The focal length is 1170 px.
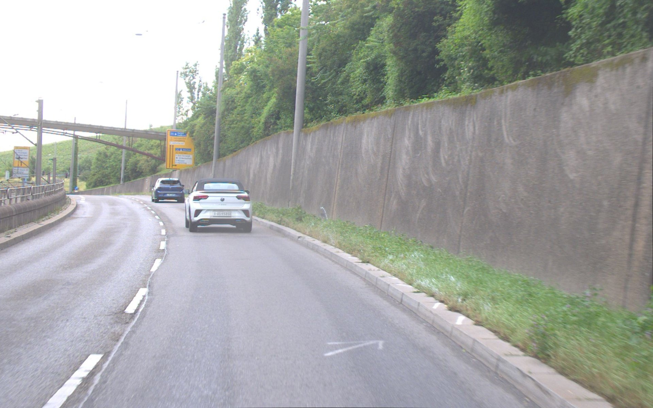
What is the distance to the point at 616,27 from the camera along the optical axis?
616 inches

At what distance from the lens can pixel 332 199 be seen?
3581cm

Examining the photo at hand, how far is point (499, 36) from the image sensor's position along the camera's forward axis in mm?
22390

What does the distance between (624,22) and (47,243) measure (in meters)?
14.0

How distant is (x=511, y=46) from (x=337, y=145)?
16326 millimetres

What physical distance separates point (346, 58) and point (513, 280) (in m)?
30.7

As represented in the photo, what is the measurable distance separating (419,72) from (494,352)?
2276cm

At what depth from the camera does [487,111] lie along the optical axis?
18264 mm

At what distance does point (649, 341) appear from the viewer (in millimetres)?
8844

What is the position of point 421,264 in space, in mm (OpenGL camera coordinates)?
(1467, -966, -17641)

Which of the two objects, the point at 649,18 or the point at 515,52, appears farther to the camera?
the point at 515,52

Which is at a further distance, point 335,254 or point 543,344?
point 335,254

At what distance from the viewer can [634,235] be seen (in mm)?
10931

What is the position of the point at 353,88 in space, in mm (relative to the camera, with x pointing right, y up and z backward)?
(1081, 4060, -42678)

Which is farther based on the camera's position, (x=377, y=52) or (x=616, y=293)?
(x=377, y=52)

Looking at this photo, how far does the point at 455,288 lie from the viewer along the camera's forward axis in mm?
13995

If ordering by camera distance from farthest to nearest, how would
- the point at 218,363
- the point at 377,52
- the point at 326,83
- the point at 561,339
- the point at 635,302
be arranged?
the point at 326,83 → the point at 377,52 → the point at 635,302 → the point at 218,363 → the point at 561,339

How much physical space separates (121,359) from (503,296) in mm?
4250

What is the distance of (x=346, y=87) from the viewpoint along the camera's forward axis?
40.1m

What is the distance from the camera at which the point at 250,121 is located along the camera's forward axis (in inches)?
2740

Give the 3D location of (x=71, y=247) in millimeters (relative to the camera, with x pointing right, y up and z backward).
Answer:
(-5177, -965, -23859)

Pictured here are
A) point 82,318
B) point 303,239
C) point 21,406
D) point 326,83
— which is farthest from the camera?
point 326,83

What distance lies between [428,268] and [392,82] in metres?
19.2
